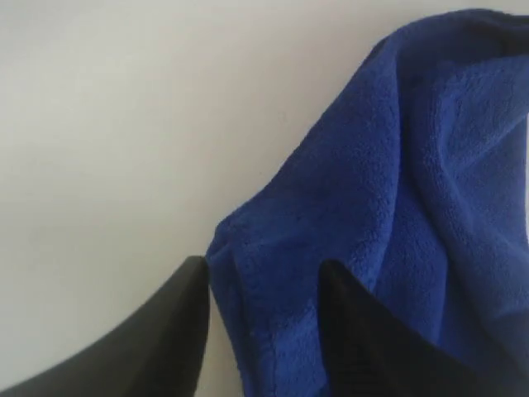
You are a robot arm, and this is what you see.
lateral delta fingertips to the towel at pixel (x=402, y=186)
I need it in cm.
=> Right 5.9 cm
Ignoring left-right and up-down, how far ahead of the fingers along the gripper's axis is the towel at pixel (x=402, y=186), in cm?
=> 5.7 cm
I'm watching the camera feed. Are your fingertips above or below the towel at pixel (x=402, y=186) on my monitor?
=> Below
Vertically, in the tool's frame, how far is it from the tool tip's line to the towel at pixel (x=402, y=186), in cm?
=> Up 1.1 cm
